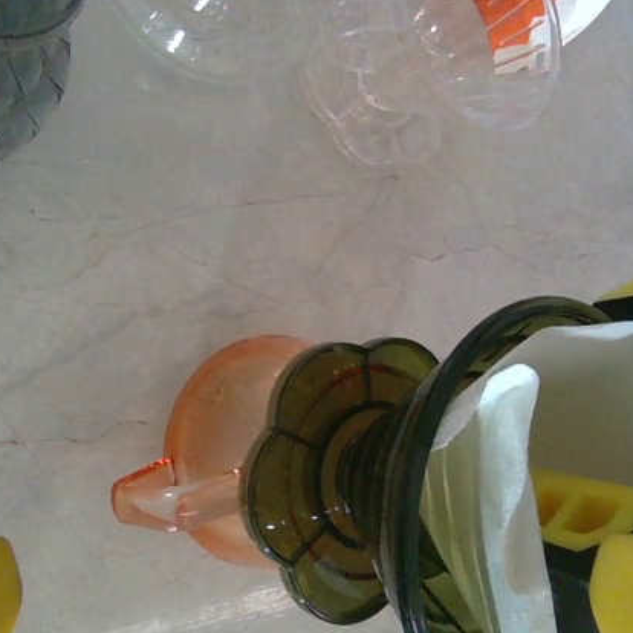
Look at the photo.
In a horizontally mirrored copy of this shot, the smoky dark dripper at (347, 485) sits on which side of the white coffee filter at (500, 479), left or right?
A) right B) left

A) right

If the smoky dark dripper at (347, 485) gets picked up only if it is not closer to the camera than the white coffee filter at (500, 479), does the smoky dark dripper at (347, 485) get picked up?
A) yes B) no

A) yes

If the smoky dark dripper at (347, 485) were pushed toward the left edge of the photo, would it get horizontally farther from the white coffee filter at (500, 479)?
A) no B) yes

B) yes

